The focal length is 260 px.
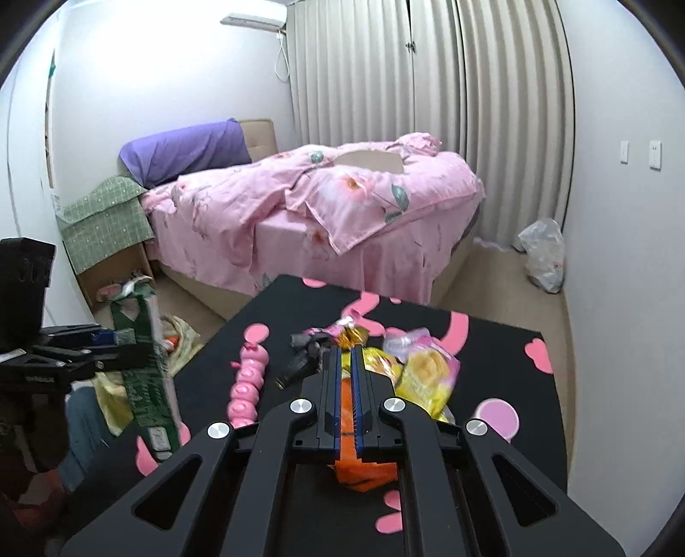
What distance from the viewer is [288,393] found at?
305mm

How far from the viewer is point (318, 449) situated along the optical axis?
0.065 metres

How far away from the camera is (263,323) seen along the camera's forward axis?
41.4 cm

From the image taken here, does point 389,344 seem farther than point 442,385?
Yes

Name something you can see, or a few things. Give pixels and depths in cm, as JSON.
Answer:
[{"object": "yellow snack bag", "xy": [424, 377], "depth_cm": 24.5}, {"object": "orange snack bag", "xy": [364, 469], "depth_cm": 18.9}, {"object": "pink bed", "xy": [321, 206], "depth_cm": 53.4}, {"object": "black pink-spotted table", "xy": [492, 351], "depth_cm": 36.0}, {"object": "carton", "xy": [148, 369], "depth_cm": 14.5}, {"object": "white plastic bag", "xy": [542, 253], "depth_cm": 129.6}]

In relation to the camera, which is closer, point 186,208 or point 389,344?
point 389,344

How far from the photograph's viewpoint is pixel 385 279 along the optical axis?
56.2 centimetres

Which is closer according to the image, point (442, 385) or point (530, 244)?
point (442, 385)

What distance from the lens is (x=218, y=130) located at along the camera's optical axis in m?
1.828

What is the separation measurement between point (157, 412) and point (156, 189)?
180.2 cm

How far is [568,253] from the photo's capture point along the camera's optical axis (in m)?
1.246

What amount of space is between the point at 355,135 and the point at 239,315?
236.1 centimetres

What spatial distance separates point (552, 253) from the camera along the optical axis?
125.8 cm

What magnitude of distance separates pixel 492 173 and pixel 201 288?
213.1 cm

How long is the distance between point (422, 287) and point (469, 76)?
1.942 meters

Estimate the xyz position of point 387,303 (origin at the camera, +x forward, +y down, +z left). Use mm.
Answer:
(463, 27, -79)

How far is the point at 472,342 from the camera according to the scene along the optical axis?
1.246 ft

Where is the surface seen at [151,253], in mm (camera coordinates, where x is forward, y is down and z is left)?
(1540, -244, 1383)
